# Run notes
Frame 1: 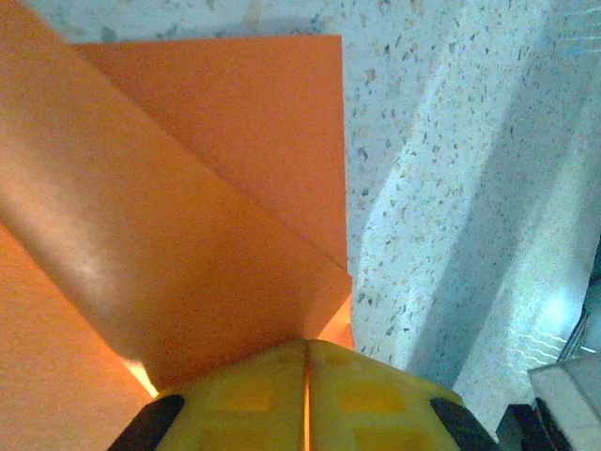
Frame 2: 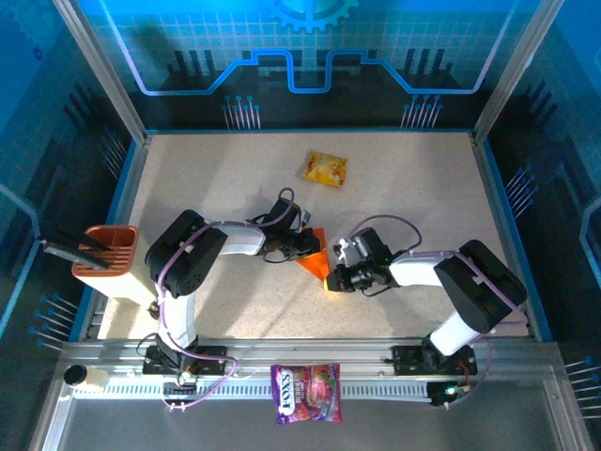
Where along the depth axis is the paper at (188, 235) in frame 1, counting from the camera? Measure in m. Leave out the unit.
0.064
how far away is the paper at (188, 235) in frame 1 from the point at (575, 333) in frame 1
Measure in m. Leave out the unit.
0.625
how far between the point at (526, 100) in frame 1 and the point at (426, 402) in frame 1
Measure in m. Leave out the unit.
0.166
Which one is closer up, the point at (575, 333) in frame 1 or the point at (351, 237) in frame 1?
point at (351, 237) in frame 1
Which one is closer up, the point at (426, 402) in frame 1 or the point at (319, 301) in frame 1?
point at (426, 402) in frame 1
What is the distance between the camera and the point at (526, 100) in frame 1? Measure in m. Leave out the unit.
0.172
